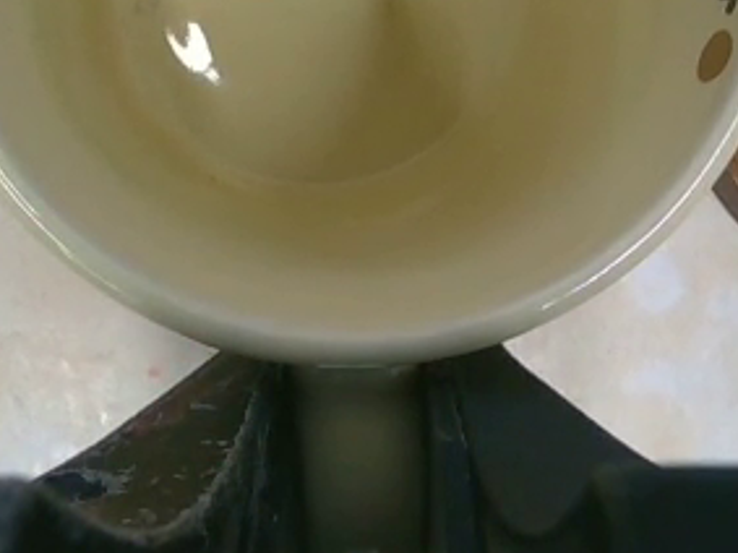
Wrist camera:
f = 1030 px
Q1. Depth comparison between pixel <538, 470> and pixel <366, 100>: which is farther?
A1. pixel <366, 100>

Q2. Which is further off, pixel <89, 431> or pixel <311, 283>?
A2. pixel <89, 431>

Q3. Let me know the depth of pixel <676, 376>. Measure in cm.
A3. 20.3

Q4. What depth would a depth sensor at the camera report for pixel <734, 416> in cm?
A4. 20.5

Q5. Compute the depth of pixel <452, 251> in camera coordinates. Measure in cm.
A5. 11.4

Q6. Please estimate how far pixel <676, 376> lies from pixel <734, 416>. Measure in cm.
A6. 1.4

